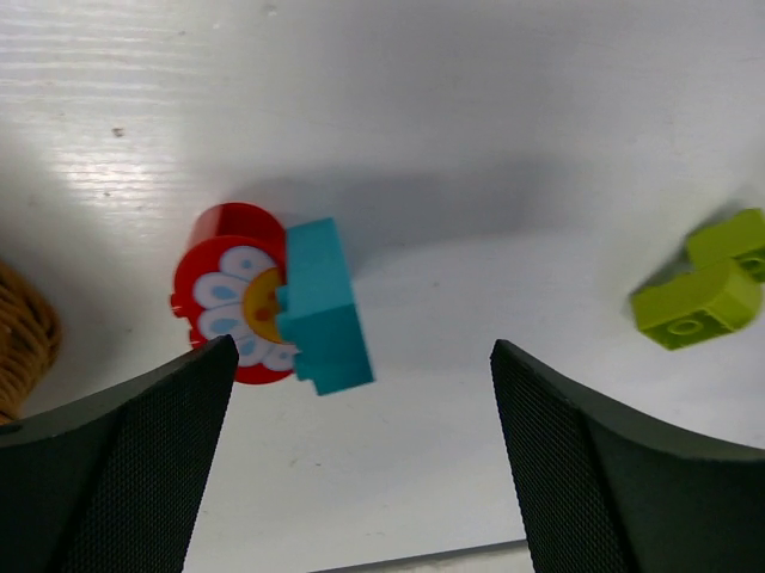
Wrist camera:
Prompt: Counting pixel columns from the left edge, does the red round flower-printed lego at (232, 297) come after the middle column?
Response: no

Prompt: If the red round flower-printed lego at (232, 297) were pushed directly toward the centre of the photo, which way would it move in the image, left or right?
Response: right

